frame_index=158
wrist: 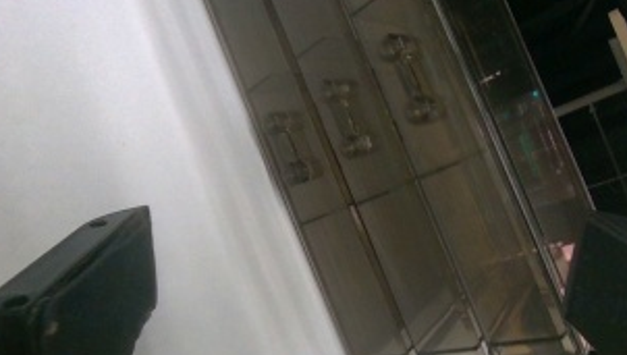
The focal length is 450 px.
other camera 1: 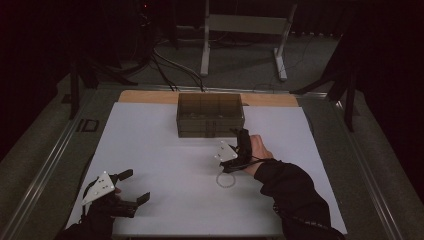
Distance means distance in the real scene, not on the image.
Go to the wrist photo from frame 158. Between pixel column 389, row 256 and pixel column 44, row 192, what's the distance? 5.3 inches
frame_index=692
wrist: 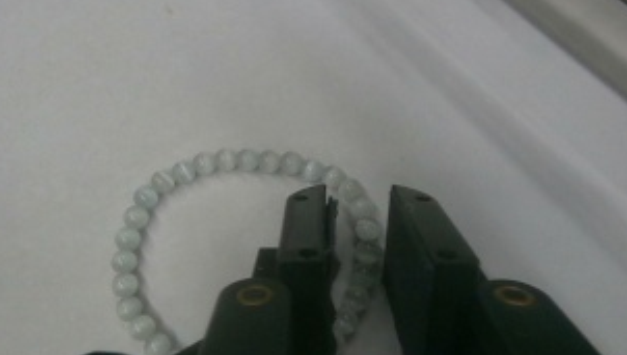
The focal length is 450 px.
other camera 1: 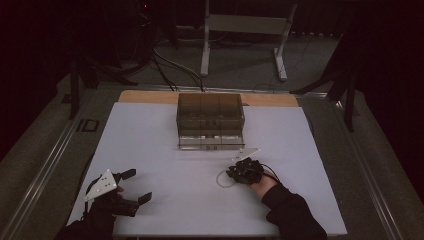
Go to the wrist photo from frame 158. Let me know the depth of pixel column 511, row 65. 10.5 inches
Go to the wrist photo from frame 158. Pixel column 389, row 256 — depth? 7.7 inches
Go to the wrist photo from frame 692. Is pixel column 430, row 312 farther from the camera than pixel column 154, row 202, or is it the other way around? pixel column 154, row 202
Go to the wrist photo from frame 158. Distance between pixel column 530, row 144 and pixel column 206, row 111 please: 7.3 inches
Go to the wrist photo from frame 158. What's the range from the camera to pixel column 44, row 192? 5.8 inches
